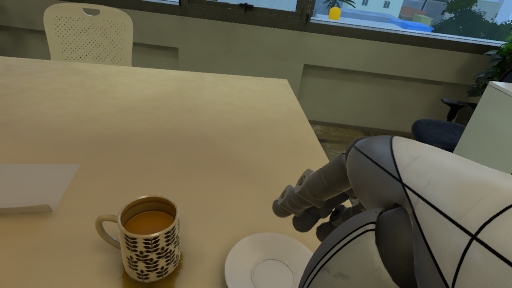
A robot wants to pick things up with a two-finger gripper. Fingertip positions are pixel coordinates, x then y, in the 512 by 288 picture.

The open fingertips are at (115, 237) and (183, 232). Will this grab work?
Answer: Yes

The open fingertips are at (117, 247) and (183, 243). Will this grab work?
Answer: Yes

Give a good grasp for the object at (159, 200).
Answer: [[117, 249], [183, 237]]

